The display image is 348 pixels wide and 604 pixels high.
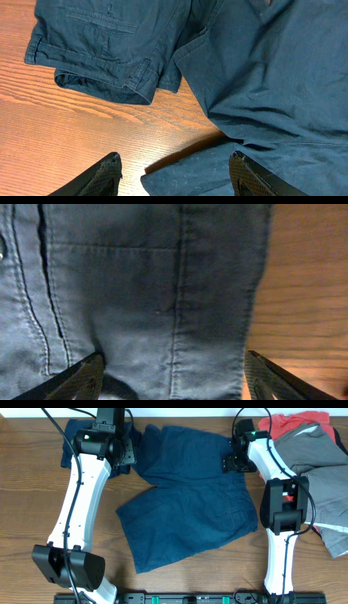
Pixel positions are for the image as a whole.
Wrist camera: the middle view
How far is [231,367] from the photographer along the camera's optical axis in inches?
3.91

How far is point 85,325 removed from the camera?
0.094m

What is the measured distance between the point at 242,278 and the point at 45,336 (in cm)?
10.8

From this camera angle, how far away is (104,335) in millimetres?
95

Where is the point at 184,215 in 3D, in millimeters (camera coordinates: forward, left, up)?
(77, -5, 37)

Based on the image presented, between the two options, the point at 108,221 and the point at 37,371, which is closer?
the point at 108,221

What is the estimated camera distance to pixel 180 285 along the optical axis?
0.086m

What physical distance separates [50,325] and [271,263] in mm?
117

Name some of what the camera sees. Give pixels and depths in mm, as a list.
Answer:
- stitched hem (176, 308): 89 mm

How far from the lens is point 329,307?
0.088m

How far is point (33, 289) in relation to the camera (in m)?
0.088

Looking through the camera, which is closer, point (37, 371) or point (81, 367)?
point (81, 367)

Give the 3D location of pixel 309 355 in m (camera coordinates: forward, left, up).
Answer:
(0.097, -0.076, -0.030)

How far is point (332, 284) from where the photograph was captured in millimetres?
84

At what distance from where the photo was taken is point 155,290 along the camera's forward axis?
0.087m

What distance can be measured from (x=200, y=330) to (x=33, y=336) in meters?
0.091

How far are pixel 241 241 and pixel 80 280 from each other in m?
0.079

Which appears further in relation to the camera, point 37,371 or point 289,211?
point 37,371
